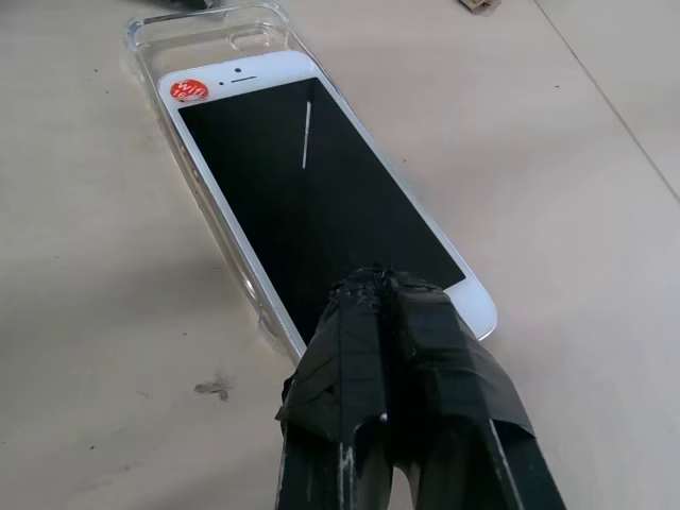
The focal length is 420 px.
(1) Distance from camera to the surface at <105, 253>: does it exceed 28 cm? Answer yes or no.
Solution: No
(2) Work out how far the surface at <184, 335> is from the camera's viewpoint.
Solution: Roughly 11.2 cm
(3) I'd like the distance from the camera to the surface at <147, 223>.
Solution: Roughly 12.3 cm
